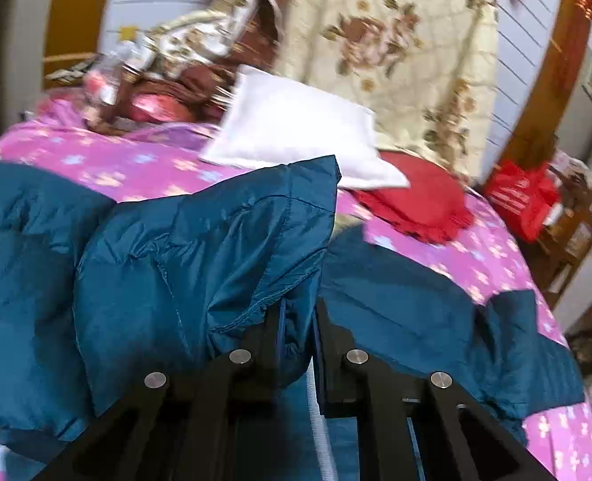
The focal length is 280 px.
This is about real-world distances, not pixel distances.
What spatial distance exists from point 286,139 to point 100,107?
0.51m

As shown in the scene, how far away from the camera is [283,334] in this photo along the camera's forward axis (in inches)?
3.61

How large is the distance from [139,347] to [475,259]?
2.145ft

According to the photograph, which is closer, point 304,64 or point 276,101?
point 276,101

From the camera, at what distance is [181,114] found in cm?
59.5

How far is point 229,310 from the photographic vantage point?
109 millimetres

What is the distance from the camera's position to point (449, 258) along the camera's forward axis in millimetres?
502

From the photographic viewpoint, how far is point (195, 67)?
57.2 cm

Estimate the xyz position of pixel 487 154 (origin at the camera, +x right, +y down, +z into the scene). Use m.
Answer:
(0.919, -0.411, 1.041)

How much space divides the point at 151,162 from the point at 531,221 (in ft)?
4.38

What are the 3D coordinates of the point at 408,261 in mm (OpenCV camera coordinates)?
(168, 32, 386)

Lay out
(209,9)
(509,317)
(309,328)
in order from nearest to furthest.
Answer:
1. (309,328)
2. (509,317)
3. (209,9)

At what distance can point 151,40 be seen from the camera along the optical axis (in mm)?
528

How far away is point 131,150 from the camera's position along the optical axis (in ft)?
1.46

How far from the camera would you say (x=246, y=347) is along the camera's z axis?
8.1 centimetres

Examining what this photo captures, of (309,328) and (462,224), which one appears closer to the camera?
(309,328)

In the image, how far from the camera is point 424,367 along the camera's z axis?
0.859ft

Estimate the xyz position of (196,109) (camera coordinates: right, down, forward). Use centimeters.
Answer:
(-25.5, -33.6, 62.1)

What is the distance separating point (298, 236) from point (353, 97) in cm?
80.8

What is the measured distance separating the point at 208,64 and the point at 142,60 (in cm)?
18.6

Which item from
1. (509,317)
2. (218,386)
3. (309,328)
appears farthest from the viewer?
(509,317)

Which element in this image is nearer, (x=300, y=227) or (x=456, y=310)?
(x=300, y=227)

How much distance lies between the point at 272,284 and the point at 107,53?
85.4cm
